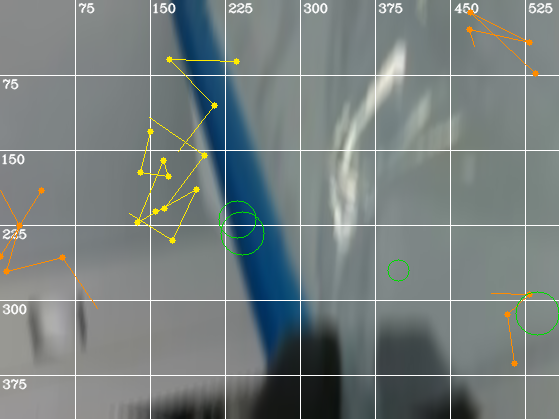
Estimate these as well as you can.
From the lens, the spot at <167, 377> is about 0.660 m away.
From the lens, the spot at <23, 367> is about 0.627 m away.
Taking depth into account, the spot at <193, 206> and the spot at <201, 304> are 0.089 m apart.
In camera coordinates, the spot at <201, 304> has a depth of 0.646 m.
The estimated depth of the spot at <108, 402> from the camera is 0.653 m.
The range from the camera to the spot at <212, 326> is 0.655 m.
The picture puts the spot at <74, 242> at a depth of 0.574 m.
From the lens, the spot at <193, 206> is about 0.591 m away.
